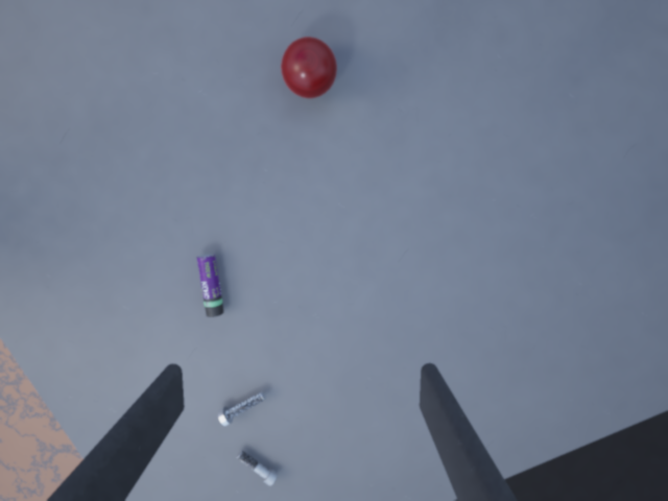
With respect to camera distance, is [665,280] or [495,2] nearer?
[495,2]

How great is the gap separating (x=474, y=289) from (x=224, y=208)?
0.219 m

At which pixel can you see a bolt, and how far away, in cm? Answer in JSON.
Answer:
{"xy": [239, 408], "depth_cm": 33.2}

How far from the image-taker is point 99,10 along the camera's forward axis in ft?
0.926

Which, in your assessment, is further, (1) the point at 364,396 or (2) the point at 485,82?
(1) the point at 364,396

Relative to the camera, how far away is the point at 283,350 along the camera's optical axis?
33.5 cm

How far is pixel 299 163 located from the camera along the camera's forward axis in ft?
1.004

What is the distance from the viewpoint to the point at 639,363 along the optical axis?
34.6 centimetres

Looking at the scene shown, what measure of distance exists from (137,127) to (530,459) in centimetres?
44.9

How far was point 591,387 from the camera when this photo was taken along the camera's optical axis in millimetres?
349

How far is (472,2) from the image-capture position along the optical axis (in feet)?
0.944

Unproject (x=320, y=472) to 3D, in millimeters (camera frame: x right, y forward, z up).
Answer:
(-12, 358, -206)

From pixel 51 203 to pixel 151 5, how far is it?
0.170 metres

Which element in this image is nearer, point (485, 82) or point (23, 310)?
point (485, 82)

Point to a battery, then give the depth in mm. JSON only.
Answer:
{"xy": [210, 285], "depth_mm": 308}

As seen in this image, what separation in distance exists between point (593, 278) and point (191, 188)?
34.4 centimetres

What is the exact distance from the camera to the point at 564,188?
315 millimetres

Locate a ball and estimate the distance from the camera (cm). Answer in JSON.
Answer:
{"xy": [309, 67], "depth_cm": 25.6}

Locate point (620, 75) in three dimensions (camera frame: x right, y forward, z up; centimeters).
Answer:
(22.3, 30.0, 13.6)

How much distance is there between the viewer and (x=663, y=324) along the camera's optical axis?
340 millimetres
